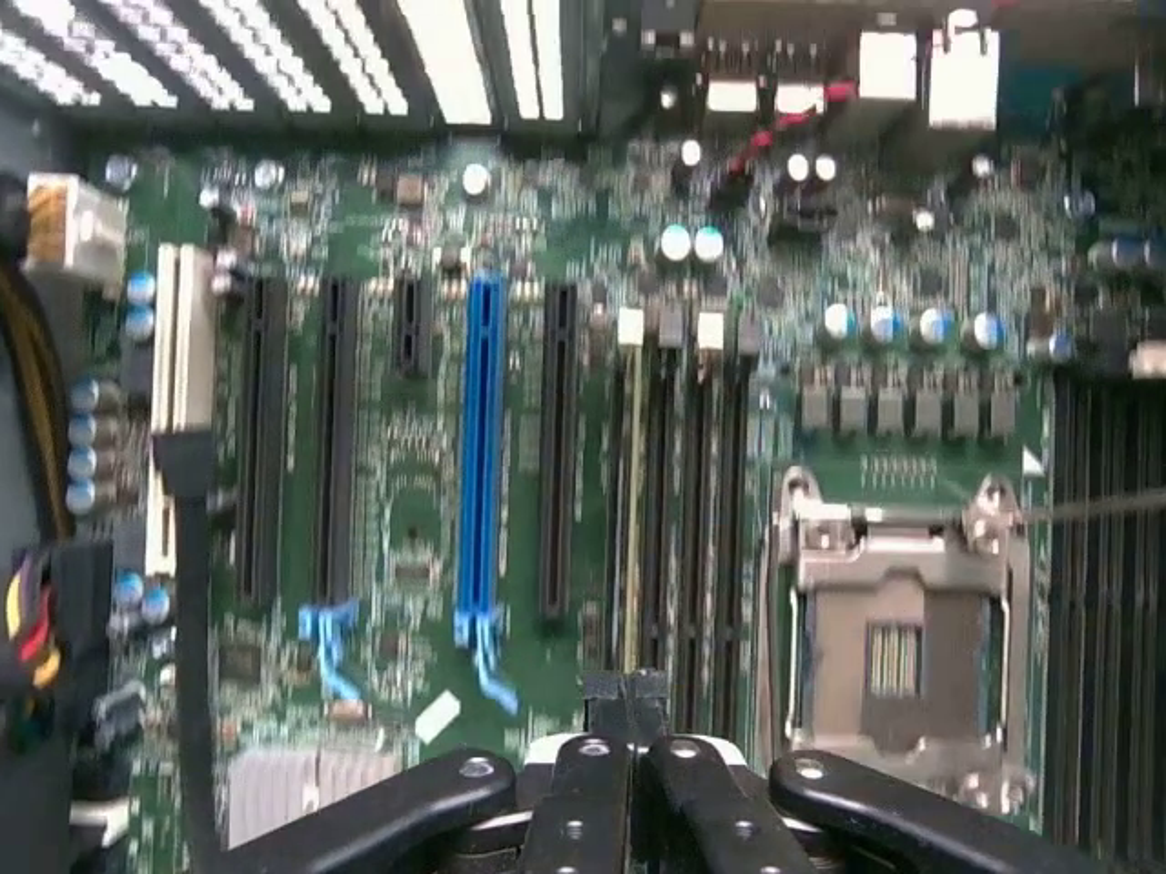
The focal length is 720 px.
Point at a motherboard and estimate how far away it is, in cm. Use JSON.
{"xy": [556, 417], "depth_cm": 19.6}
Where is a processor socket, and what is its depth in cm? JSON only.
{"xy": [908, 596], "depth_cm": 19.7}
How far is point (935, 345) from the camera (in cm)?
19.6
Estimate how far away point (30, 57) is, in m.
0.168
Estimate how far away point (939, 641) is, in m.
0.197
